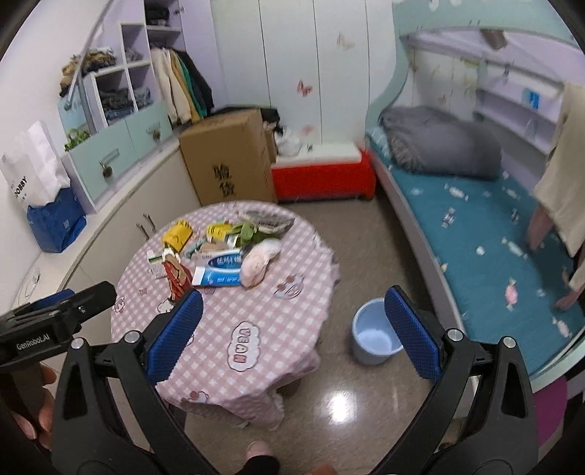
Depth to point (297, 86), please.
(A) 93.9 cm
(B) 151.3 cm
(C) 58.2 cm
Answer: (B)
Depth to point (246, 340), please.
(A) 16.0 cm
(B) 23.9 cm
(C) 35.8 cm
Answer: (C)
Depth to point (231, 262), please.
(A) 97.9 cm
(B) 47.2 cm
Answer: (B)
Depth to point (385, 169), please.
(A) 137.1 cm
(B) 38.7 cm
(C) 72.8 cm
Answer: (A)
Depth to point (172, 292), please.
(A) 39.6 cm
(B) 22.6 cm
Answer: (A)
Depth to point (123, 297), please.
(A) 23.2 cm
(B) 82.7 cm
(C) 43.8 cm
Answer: (C)
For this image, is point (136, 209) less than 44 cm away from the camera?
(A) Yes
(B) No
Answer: (B)
